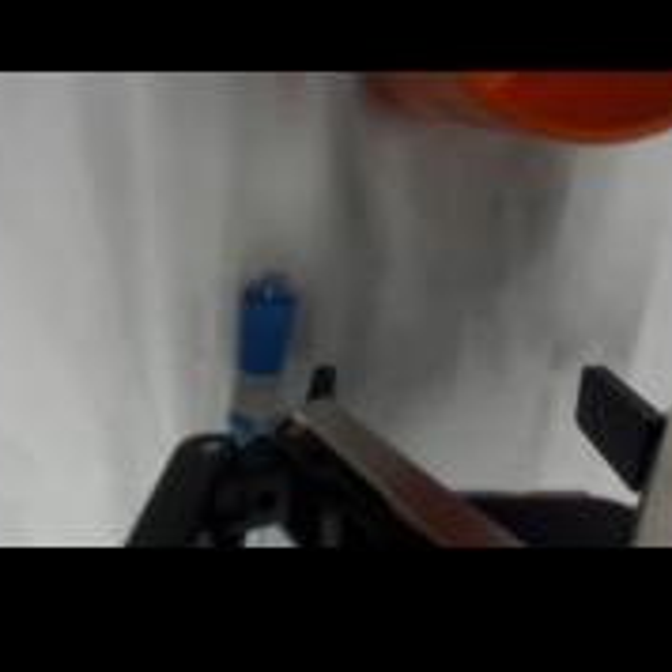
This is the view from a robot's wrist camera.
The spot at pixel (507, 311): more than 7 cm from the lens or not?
yes
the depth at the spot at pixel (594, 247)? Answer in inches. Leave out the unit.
6.3
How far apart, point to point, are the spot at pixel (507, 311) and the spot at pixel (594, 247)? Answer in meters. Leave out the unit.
0.040
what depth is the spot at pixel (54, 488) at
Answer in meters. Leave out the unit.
0.164
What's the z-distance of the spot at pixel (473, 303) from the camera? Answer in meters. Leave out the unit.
0.162
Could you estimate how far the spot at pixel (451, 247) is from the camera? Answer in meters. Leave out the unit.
0.155
